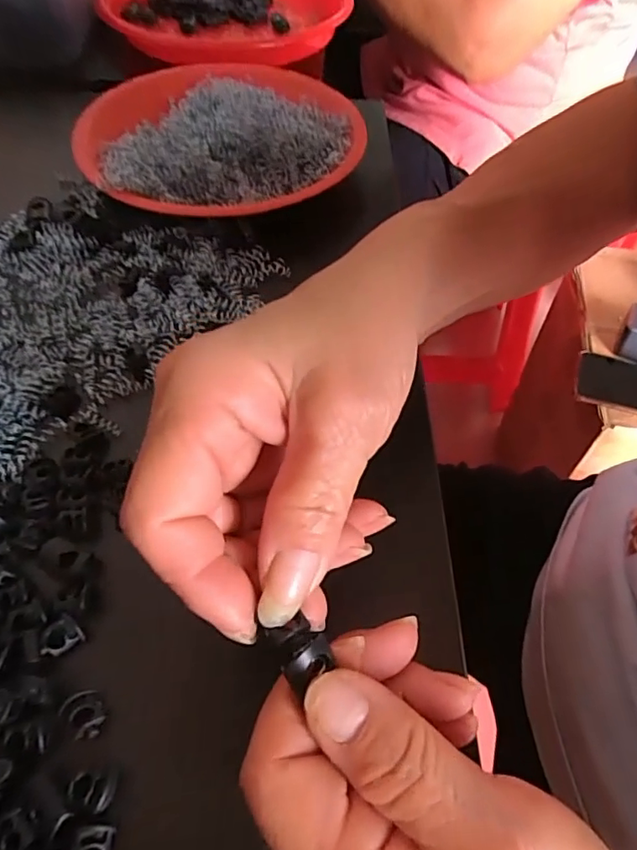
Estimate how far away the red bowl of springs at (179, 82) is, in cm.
36.9
